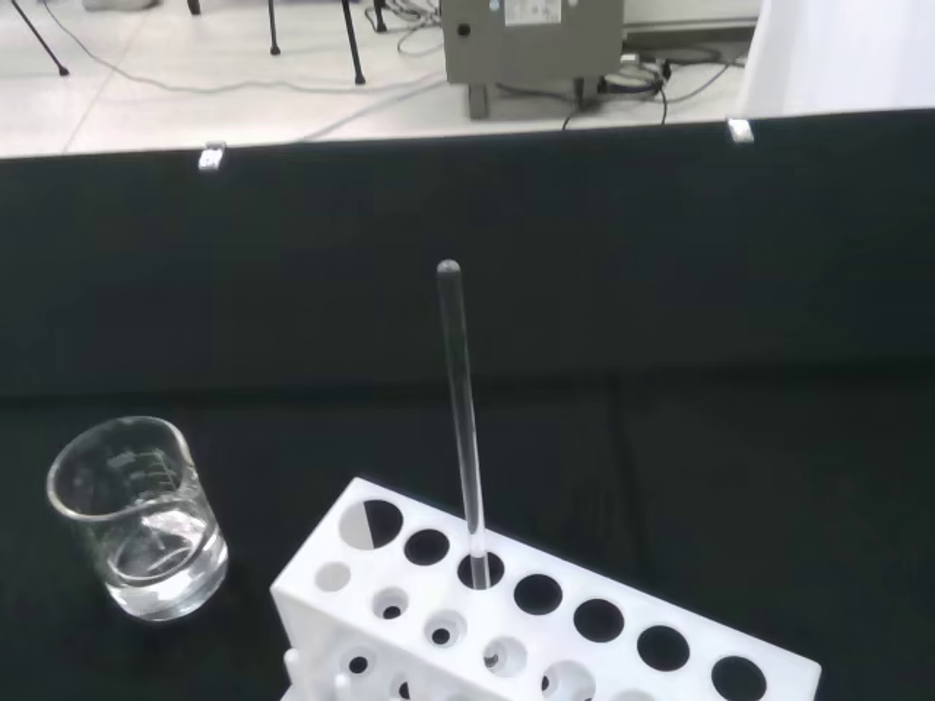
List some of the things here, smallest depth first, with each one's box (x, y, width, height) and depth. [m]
glass stirring rod: [437, 260, 54, 330]; 0.311 m
white test tube rack: [272, 479, 549, 222]; 0.398 m
glass beaker: [47, 416, 181, 205]; 0.500 m
silver metal clip: [199, 142, 27, 30]; 0.857 m
gray metal box: [441, 0, 181, 85]; 2.212 m

